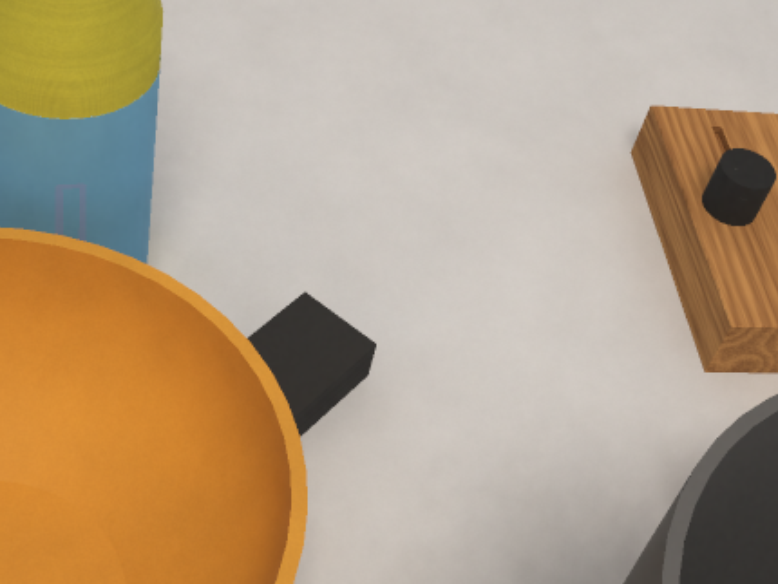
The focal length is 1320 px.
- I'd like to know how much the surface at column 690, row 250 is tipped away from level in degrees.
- 90 deg.
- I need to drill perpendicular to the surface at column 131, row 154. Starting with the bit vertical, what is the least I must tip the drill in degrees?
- 90 deg.
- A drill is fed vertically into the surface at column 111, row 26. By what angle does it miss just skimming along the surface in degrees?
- 23 deg.
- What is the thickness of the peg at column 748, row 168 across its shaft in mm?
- 21 millimeters.
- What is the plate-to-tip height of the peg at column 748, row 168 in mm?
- 19 millimeters.
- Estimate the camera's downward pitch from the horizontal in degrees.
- 48 deg.
